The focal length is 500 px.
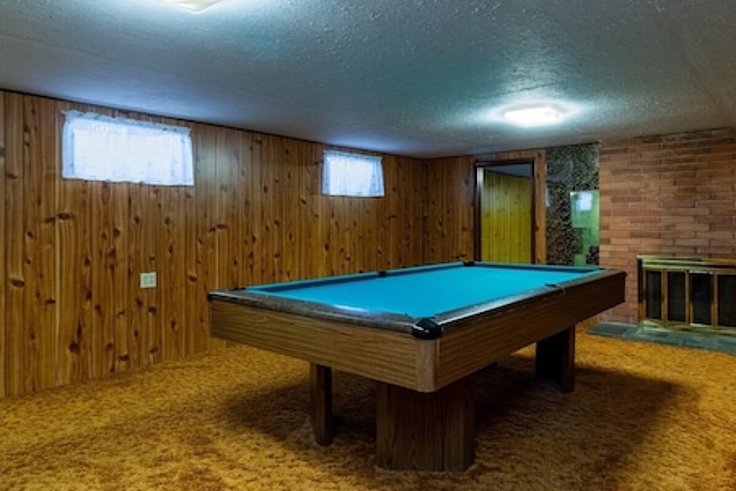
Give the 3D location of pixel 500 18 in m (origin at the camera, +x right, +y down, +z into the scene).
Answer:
(0.54, -0.92, 1.94)

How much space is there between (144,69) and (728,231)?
477cm

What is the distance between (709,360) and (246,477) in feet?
11.5

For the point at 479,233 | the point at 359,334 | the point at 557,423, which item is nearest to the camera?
the point at 359,334

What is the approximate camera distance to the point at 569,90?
9.75 ft

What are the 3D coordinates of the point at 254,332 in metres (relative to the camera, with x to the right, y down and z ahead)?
(-0.51, 0.40, 2.35)

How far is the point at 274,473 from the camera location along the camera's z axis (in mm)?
2283

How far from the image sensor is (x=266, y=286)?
9.43 ft

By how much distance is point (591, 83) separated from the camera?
9.26ft

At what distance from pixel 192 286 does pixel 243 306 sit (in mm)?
2004

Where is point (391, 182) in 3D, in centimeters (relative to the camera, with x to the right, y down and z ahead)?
(30, -77, 604)

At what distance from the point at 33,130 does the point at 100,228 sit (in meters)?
0.75

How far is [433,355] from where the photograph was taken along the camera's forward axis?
1663 millimetres

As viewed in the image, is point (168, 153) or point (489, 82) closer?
point (489, 82)

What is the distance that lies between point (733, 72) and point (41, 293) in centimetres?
441

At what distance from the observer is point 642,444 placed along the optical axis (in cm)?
239

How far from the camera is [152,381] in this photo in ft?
11.8

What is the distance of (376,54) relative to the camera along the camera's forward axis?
2416 mm

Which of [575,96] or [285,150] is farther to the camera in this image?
[285,150]

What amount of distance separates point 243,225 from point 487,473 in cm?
309

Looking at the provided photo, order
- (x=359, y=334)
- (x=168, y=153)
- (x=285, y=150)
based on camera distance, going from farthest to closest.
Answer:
(x=285, y=150)
(x=168, y=153)
(x=359, y=334)

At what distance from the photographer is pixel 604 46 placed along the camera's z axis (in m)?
2.21

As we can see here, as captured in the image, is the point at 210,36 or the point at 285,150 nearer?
the point at 210,36
